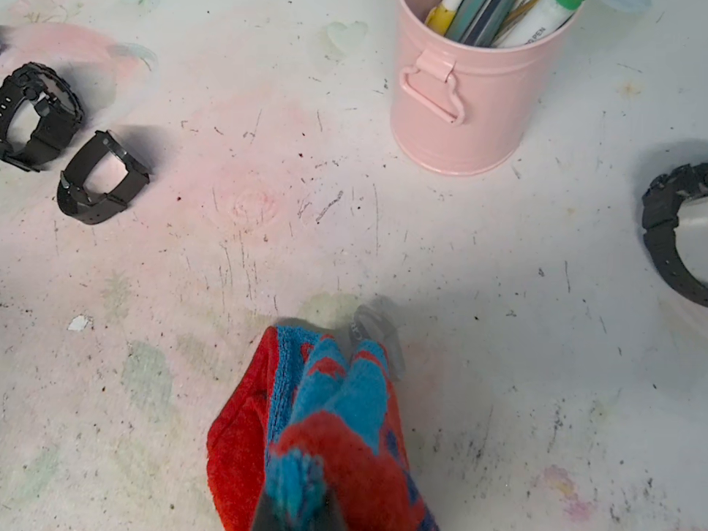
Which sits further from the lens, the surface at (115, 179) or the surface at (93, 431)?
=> surface at (115, 179)
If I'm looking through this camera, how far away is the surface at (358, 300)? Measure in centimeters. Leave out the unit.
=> 33
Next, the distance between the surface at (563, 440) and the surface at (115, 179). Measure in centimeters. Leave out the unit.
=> 34
